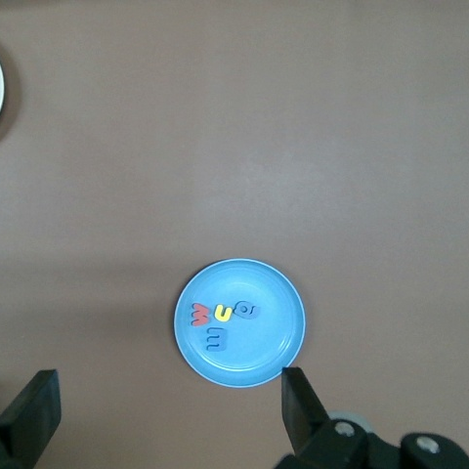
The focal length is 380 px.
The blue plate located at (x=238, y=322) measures 198 mm across.
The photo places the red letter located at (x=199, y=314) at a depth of 588 mm.
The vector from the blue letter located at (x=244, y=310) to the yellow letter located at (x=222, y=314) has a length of 35 mm.
